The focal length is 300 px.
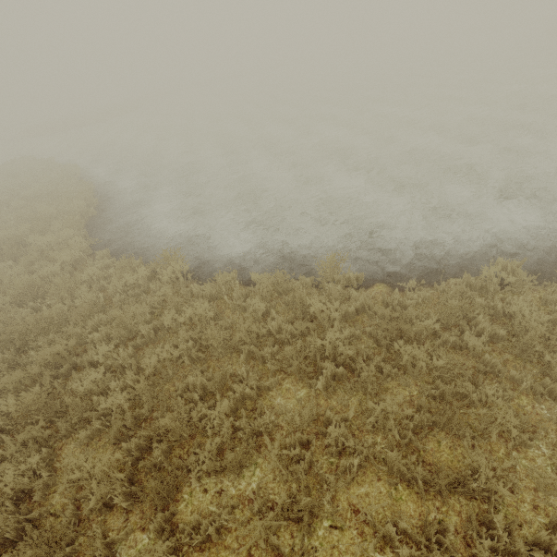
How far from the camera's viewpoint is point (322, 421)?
4.08 metres

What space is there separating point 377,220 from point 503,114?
39.0ft

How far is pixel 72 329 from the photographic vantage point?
5.90m

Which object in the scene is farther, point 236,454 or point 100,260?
point 100,260

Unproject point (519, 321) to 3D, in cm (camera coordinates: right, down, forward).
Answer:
(382, 69, 464)

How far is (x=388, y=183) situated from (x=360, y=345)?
25.6 ft

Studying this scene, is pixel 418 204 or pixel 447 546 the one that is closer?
pixel 447 546

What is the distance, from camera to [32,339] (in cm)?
613

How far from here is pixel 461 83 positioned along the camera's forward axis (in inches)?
871

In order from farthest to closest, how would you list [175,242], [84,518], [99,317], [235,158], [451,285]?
1. [235,158]
2. [175,242]
3. [99,317]
4. [451,285]
5. [84,518]

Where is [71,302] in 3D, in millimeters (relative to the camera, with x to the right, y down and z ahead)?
(-4763, 561, 6839)

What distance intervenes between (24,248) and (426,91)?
26068 millimetres

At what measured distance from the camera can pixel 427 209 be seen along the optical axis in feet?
27.7

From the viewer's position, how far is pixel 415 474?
3141 mm

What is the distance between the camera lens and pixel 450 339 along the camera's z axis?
4.56m

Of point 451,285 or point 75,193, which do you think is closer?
point 451,285

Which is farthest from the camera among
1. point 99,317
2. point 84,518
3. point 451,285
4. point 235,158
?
point 235,158

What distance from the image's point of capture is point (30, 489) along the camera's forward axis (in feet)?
13.2
